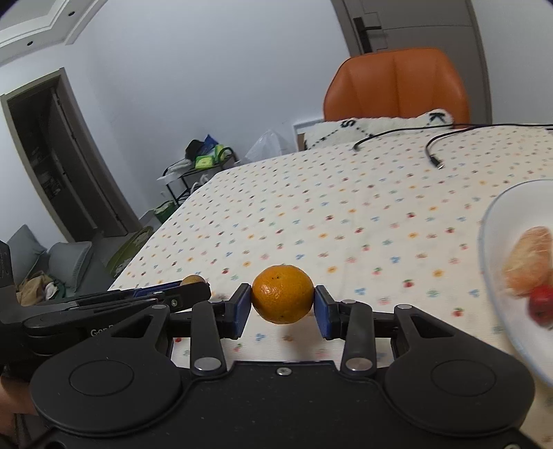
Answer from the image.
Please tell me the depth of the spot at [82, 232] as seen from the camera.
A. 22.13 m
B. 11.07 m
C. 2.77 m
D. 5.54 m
C
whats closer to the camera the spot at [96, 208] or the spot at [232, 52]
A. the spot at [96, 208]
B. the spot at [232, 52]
B
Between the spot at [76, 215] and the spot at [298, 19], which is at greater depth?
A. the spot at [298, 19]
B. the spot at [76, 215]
B
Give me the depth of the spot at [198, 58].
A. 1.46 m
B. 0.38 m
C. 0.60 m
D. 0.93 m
A
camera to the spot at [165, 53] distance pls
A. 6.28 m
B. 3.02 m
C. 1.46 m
C
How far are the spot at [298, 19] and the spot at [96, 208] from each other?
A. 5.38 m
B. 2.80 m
B
